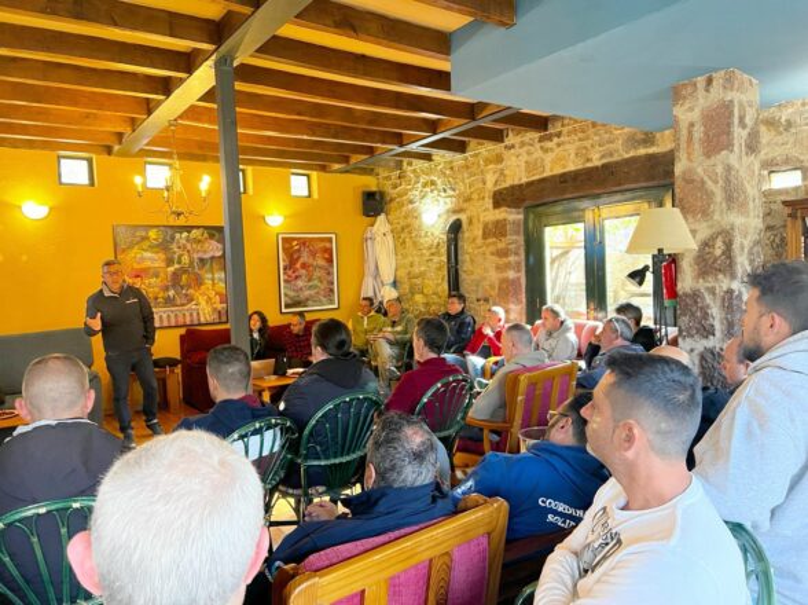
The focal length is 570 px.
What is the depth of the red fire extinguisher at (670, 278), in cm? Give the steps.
Endpoints: (669, 255), (670, 306)
Physical size ~ 34.5 cm
Size in the image = sqrt((670 - 669)**2 + (306 - 255)**2) = 51 px
Depth = focal length * physical size / size in the image = 570 * 34.5 / 51 = 385.6 cm
